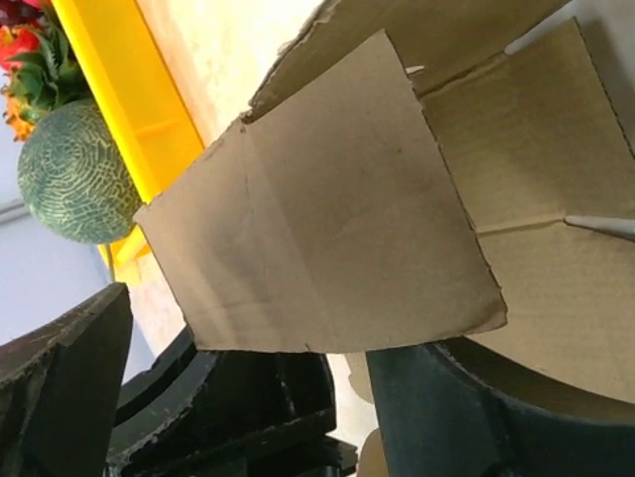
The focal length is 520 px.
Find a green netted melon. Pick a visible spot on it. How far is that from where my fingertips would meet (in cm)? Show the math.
Where the fingertips would meet: at (247, 292), depth ≈ 14.9 cm
Green netted melon: at (77, 185), depth ≈ 38.4 cm
Forward = object depth - fingertip depth = 38.4 - 14.9 = 23.5 cm
Right of the fingertips ≈ -13.2 cm
Down from the fingertips ≈ -4.7 cm
Total distance = √(forward² + right² + down²) = √(23.5² + (-13.2)² + (-4.7)²) = 27.4 cm
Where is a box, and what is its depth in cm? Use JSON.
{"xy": [387, 197], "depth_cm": 9.6}
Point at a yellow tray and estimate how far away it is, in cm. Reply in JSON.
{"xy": [147, 115], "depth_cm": 37.1}
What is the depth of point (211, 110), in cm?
36.0
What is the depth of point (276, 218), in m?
0.121
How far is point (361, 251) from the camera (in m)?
0.104
